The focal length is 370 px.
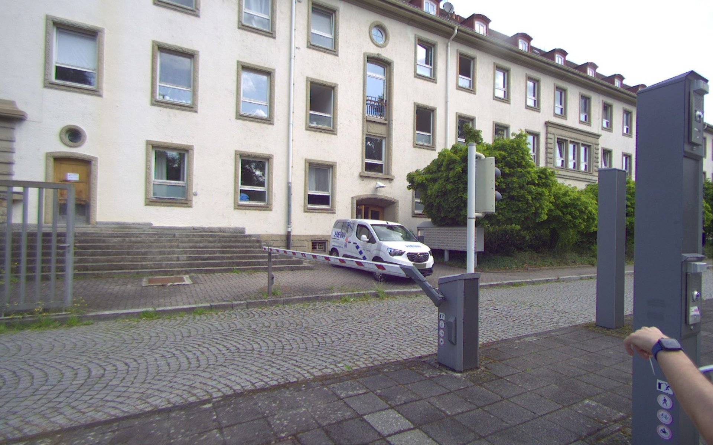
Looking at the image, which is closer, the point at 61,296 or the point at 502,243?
the point at 61,296

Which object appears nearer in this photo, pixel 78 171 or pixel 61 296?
pixel 61 296

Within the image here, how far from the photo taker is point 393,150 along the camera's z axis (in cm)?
1838

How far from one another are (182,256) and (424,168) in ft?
32.3

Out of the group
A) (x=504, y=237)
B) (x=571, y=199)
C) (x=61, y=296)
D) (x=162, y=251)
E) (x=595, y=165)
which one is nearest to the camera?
(x=595, y=165)

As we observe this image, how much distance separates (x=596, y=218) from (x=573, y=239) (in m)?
21.2

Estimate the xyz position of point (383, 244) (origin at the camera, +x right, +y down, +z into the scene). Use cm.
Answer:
(72, 54, 1081)

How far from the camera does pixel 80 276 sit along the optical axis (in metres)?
9.21

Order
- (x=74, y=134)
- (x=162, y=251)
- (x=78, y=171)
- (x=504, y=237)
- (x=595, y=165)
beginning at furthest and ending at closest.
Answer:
(x=504, y=237)
(x=74, y=134)
(x=78, y=171)
(x=162, y=251)
(x=595, y=165)

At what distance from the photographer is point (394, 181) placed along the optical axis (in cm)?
1843

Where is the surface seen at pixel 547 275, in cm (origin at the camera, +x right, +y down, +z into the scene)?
(678, 175, 1319)

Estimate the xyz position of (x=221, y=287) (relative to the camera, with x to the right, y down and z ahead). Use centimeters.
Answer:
(-329, 143, 872)

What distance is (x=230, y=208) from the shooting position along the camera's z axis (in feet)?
47.6

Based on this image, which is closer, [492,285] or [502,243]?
[492,285]

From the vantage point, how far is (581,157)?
27252 mm

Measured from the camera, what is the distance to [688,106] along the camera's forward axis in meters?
2.06

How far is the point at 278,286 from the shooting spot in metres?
9.07

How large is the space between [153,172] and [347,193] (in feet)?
26.1

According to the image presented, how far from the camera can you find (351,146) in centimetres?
1722

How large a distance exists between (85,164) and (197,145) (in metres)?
3.60

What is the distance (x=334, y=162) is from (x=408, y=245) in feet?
24.1

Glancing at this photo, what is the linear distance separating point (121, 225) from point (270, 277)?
622cm

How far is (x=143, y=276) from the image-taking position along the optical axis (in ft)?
31.4
